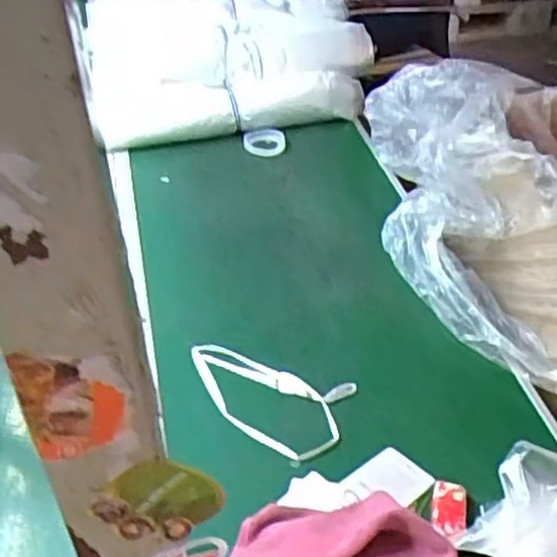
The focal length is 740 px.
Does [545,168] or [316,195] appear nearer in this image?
[545,168]

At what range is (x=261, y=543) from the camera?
0.525 m

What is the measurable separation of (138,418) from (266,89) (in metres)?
0.969

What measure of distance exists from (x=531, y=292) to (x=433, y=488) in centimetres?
28.2

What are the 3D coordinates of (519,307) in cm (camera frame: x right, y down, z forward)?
(26.0, 3.1, 78.1)

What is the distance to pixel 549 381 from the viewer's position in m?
0.661

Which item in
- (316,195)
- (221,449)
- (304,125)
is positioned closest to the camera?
(221,449)

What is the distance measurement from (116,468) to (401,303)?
610 millimetres

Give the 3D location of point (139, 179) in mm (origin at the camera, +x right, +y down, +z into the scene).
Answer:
(-178, -128, 974)

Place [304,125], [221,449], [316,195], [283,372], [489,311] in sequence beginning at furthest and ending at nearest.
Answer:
[304,125], [316,195], [489,311], [283,372], [221,449]

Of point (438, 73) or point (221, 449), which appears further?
point (438, 73)

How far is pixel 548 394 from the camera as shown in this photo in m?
0.661

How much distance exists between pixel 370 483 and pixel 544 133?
1.940ft

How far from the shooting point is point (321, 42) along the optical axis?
45.58 inches

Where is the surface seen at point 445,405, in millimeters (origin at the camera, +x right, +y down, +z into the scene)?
(154, 117, 669)

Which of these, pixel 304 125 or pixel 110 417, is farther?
pixel 304 125

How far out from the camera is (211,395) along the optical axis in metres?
0.664

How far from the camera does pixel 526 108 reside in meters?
0.953

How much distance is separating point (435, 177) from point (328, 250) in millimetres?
150

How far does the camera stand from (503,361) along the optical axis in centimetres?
68.8

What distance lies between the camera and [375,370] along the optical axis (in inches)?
27.49

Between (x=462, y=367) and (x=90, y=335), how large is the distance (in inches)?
22.92

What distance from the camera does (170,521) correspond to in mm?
224
